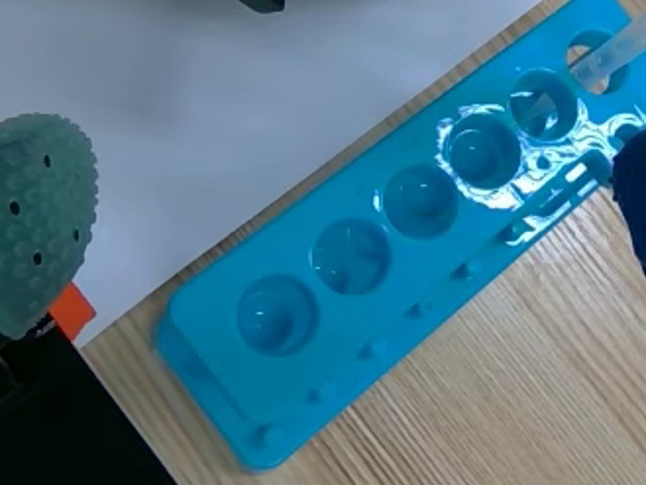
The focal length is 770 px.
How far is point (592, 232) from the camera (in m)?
0.284
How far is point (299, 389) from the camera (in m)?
0.212
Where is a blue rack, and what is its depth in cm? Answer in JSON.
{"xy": [419, 258], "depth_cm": 22.1}
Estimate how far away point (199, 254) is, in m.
0.248
